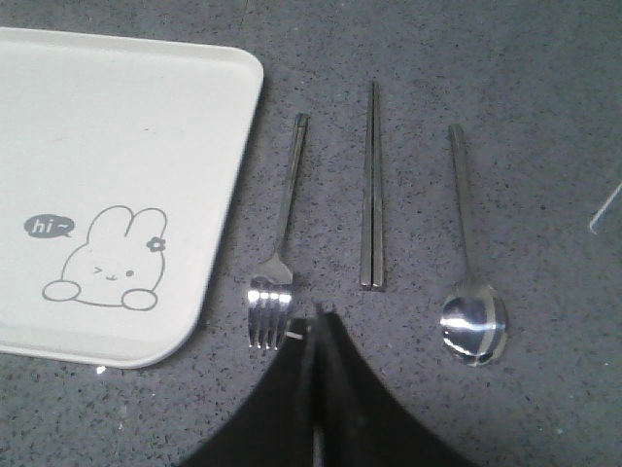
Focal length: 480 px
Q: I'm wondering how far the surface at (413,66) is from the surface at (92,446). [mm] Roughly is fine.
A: 353 millimeters
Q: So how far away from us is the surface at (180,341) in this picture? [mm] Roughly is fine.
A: 260 millimeters
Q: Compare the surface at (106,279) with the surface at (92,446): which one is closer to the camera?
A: the surface at (92,446)
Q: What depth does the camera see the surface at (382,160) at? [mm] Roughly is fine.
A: 346 millimeters
